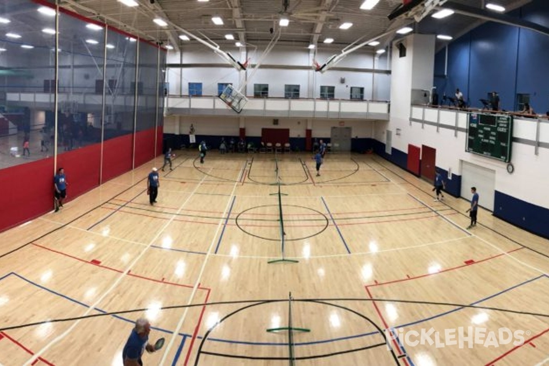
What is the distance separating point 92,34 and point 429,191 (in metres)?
18.9

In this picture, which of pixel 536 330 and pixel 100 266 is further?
pixel 100 266

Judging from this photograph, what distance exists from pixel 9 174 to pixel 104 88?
848cm

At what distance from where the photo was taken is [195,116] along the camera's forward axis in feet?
119

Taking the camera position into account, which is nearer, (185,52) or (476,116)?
(476,116)

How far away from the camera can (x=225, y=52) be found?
30578 mm

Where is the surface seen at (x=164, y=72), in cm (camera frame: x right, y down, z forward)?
(-844, -851, 3234)

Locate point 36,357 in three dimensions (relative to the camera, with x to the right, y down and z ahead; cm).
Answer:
(-426, 313, 751)

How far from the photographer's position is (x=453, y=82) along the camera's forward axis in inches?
1223

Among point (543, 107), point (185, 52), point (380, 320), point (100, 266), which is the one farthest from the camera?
point (185, 52)

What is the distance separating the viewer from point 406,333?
852cm

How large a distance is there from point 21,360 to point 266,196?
14147 millimetres

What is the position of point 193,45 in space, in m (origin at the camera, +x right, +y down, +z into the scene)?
(-7.05, -12.00, 36.62)

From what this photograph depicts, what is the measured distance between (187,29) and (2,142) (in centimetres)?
2089

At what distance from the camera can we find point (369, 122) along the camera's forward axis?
38.4 m

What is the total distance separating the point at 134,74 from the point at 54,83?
9642 mm

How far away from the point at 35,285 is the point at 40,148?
7.60 metres

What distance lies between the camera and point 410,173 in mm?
27844

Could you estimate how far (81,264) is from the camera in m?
11.9

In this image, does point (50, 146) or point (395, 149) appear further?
point (395, 149)

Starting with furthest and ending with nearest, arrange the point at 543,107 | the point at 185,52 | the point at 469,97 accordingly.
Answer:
the point at 185,52 → the point at 469,97 → the point at 543,107

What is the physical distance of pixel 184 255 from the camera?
42.3 feet

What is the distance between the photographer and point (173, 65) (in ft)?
122
